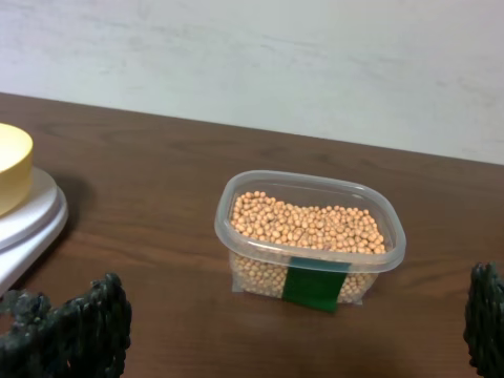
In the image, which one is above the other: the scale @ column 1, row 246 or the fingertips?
The scale @ column 1, row 246

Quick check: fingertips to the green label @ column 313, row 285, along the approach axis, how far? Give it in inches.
5.9 inches

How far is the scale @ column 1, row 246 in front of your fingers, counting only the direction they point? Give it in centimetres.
14.8 centimetres

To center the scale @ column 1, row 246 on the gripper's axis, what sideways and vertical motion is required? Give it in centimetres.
22.8 centimetres to the left / 8.1 centimetres down

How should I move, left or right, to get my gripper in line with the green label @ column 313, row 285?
Right

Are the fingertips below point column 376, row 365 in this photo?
No

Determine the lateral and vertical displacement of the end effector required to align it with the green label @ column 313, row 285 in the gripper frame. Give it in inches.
0.7 inches to the right / 4.6 inches down

